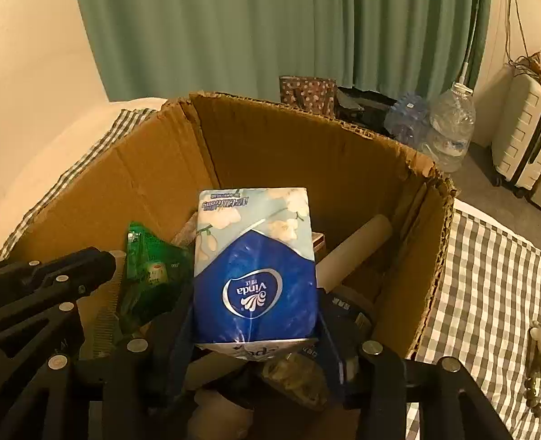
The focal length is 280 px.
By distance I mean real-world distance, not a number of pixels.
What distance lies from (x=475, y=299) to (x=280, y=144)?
0.801 ft

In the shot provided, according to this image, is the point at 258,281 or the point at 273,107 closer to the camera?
the point at 258,281

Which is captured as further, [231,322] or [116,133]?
[116,133]

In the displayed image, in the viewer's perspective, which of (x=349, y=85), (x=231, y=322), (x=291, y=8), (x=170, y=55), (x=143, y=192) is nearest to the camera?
(x=231, y=322)

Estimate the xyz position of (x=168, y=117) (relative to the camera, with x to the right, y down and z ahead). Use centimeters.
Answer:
(-8.4, -8.6, 21.0)

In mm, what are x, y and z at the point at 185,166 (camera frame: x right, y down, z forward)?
(-80, -50, 252)

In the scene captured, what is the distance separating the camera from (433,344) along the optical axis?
203mm

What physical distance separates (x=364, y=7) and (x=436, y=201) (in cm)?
178.2

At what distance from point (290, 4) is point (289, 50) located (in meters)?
0.255

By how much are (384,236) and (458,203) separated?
180 mm

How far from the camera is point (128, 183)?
20.5 cm

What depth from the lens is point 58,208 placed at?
15.6 cm

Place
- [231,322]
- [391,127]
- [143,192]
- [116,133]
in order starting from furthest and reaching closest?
[391,127] → [116,133] → [143,192] → [231,322]

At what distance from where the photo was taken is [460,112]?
3.203ft

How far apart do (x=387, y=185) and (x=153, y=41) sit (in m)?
0.747

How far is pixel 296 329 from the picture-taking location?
95 millimetres

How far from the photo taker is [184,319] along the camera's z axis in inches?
3.42

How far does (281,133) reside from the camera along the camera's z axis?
19.6cm

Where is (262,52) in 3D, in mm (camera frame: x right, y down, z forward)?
(-26, -697, 1014)

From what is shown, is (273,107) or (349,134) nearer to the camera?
(349,134)

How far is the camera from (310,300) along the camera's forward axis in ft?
0.330

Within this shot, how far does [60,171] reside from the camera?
39.2 centimetres

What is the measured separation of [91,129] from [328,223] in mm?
493
